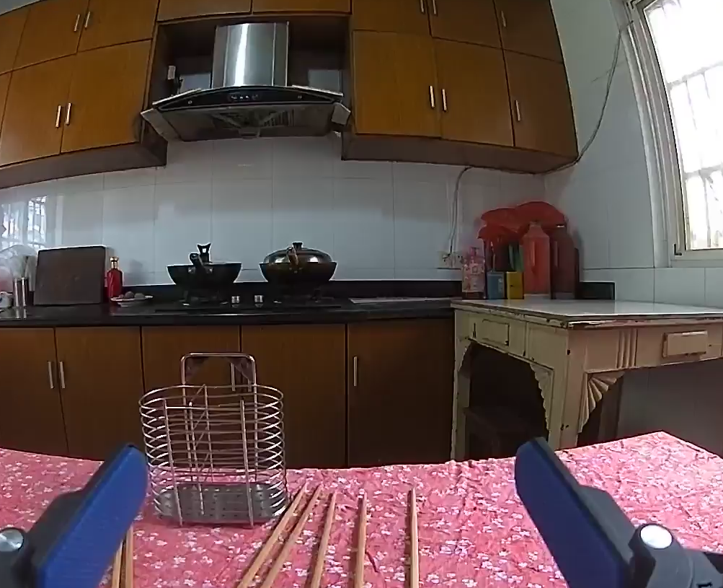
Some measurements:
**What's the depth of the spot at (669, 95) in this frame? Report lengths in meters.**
1.4 m

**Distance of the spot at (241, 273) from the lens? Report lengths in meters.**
2.0 m

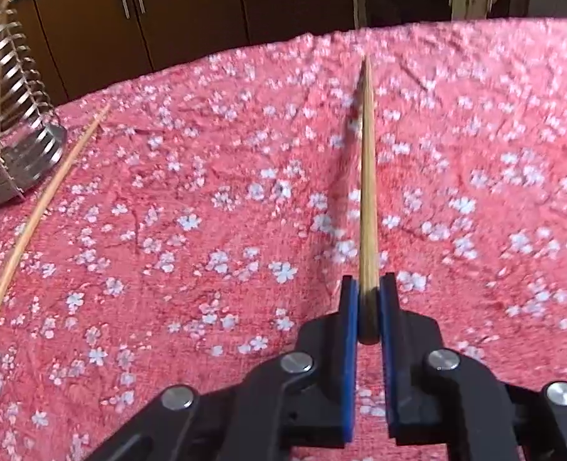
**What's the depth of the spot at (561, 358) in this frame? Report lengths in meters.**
0.1 m

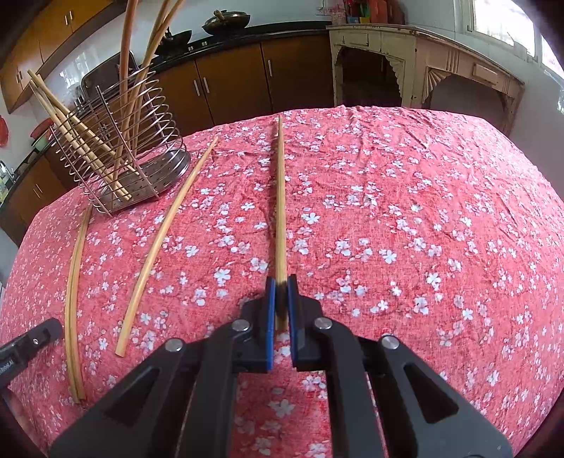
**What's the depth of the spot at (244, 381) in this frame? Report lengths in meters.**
0.1 m

